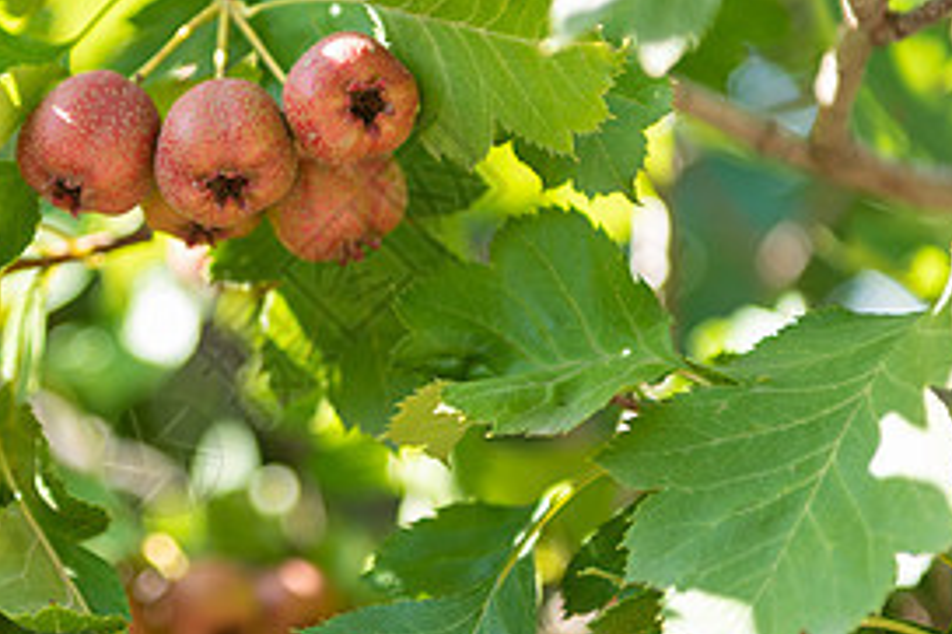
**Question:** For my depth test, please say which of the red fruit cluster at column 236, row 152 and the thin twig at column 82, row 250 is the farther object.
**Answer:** thin twig

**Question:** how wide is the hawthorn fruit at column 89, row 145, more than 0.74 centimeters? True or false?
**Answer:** true

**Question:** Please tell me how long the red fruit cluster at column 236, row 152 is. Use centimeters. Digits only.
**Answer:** 4.9

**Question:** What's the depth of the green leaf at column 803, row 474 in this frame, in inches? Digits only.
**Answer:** 12.3

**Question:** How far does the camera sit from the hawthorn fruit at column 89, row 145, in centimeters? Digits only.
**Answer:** 34.7

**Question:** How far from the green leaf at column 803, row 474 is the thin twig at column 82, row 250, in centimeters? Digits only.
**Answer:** 12.8

